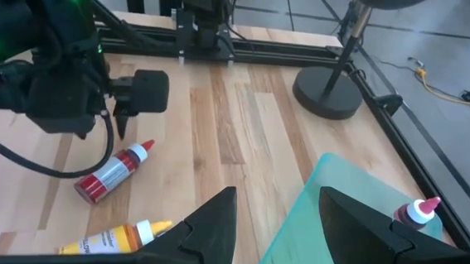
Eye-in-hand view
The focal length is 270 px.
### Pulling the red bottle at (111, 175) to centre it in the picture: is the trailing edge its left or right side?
Left.

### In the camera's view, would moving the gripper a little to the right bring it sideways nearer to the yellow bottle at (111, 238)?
No.

